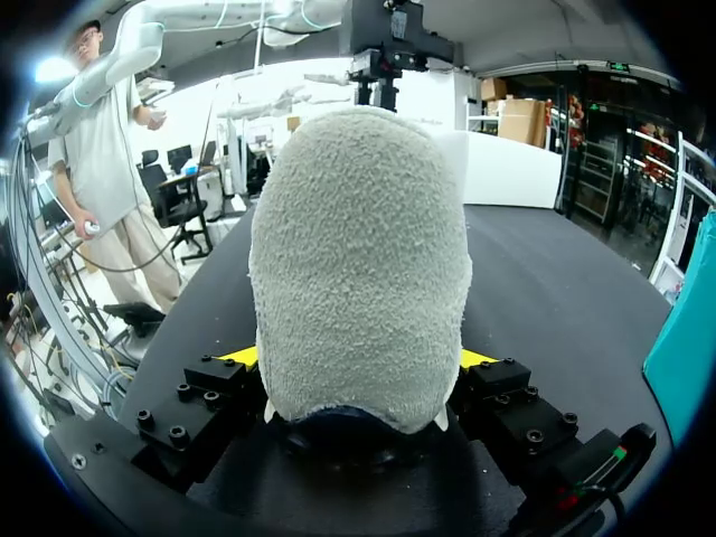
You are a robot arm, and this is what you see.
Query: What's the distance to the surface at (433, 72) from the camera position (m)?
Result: Roughly 3.434 m.
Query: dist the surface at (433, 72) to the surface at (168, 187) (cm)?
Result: My estimate is 490.4 cm.
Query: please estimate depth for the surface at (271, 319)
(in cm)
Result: It's 6.3 cm away.
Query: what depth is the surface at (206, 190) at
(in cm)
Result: Maybe 202.5 cm.
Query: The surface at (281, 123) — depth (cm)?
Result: Roughly 351.8 cm from the viewpoint.
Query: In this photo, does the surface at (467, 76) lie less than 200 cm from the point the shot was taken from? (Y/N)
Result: N.
